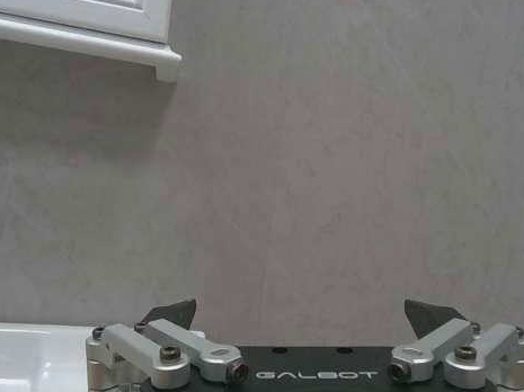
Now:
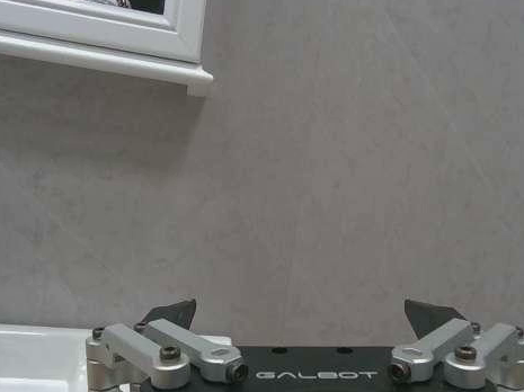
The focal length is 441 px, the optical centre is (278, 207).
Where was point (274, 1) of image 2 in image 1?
out of view
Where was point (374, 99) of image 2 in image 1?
[350, 86]
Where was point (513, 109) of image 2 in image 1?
[489, 98]
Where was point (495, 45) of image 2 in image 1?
[470, 33]
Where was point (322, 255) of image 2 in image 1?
[299, 246]
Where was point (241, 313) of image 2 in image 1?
[215, 307]
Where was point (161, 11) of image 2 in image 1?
out of view
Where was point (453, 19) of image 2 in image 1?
[428, 6]
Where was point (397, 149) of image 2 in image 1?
[373, 137]
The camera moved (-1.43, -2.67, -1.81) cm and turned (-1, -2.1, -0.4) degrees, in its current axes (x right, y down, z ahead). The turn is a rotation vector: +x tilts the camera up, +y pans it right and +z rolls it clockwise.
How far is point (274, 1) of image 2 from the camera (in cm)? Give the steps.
In image 1: out of view, so can't triangulate
Depth ~ 61.1 cm
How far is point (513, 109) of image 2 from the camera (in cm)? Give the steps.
In image 1: (489, 98)
Lens distortion: small
Corrected for the turn = (489, 98) rotated by (1, 2.1, 0.4) degrees = (511, 89)
Parallax in y = 89 - 109 = -20 px
Pixels from centre = 89 - 207 = -118 px
Depth = (focal length * move down - pixels from centre * move ahead) / parallax = (441 * (-2.67) - (-118) * (-1.81)) / (-20) = (-1177.47 - 213.58) / (-20) = -1391.05 / (-20) = 69.6 cm
